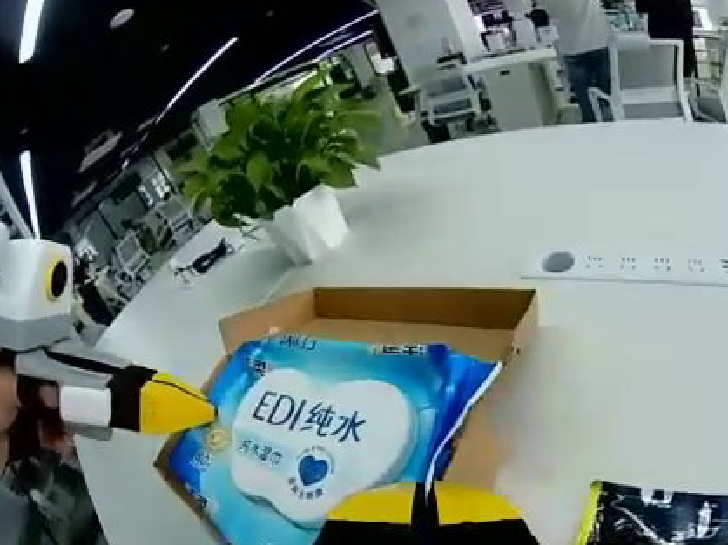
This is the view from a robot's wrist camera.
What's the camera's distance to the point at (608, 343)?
10.9 in

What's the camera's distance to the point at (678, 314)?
10.0 in

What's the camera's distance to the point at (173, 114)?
218.9 in

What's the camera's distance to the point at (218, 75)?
216.3 in

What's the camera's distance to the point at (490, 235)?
20.0 in

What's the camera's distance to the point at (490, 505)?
3.2 in

